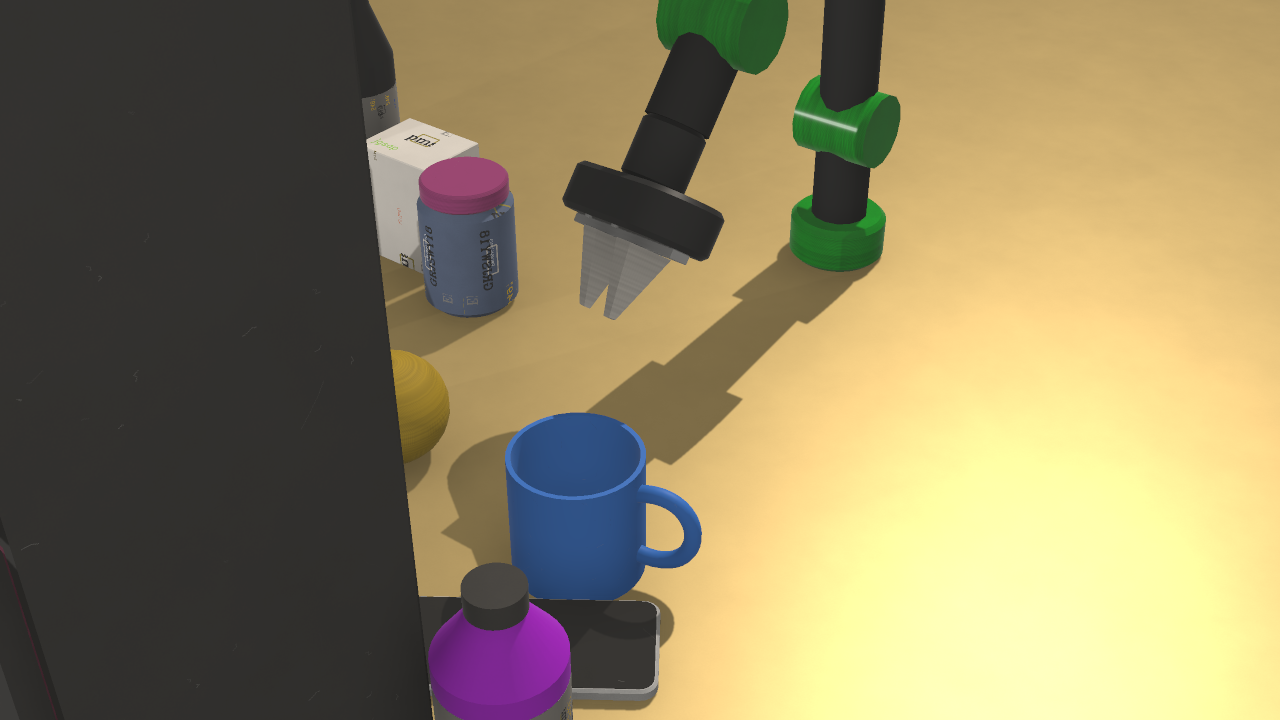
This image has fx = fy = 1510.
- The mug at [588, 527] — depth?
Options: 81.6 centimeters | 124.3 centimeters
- 81.6 centimeters
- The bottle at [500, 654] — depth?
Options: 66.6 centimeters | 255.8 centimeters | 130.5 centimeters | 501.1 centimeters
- 66.6 centimeters
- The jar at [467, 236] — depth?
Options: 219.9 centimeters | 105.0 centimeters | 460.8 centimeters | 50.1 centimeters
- 105.0 centimeters
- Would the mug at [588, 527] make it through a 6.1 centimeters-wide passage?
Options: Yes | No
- No
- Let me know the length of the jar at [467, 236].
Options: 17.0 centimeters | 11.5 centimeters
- 11.5 centimeters
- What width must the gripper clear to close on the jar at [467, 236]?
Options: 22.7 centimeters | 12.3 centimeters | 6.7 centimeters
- 6.7 centimeters
